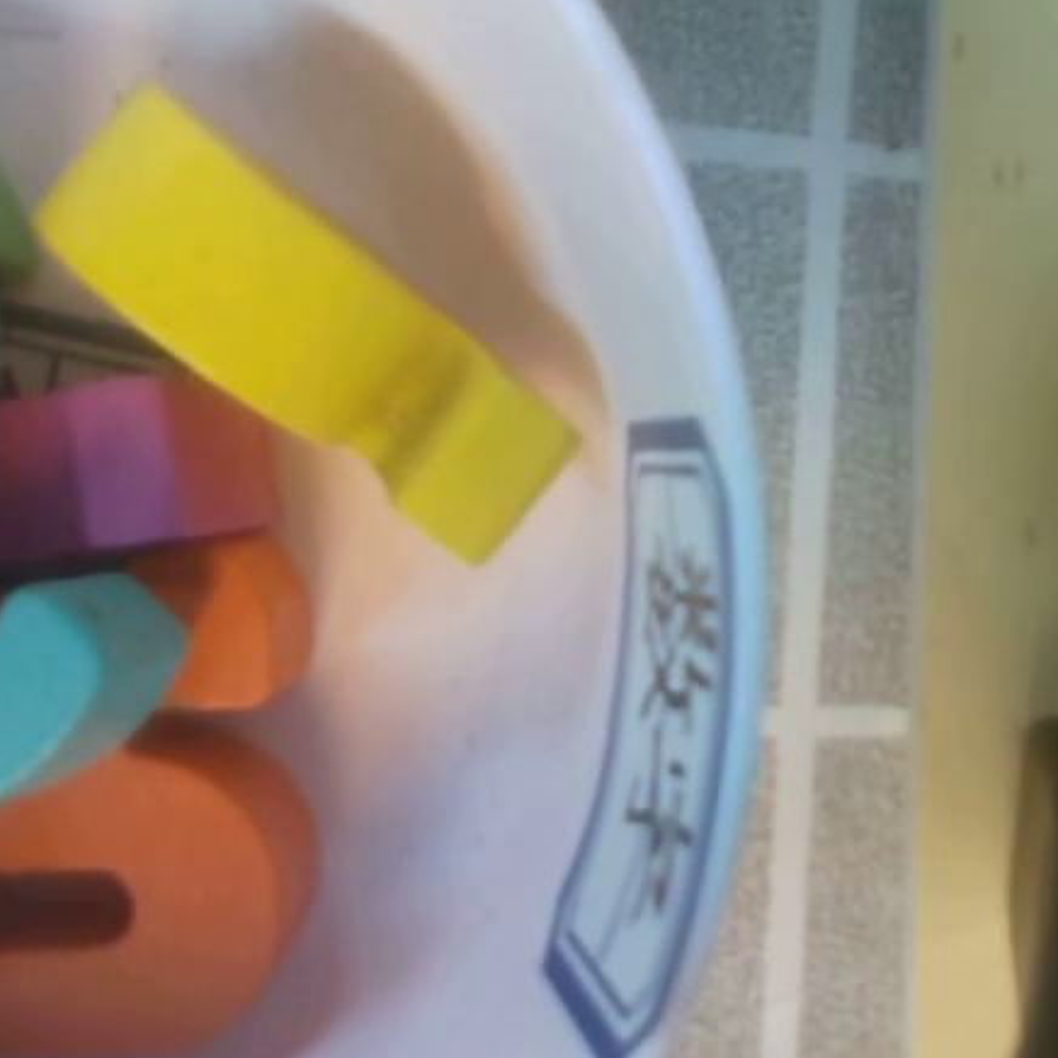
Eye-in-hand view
Planning a pinch grasp: is the yellow block at column 248, row 287 narrower than the 0.03 m finger gap? Return JSON. Answer: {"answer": true}
The yellow block at column 248, row 287 — how long is it, in metres? Return JSON. Answer: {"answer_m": 0.036}
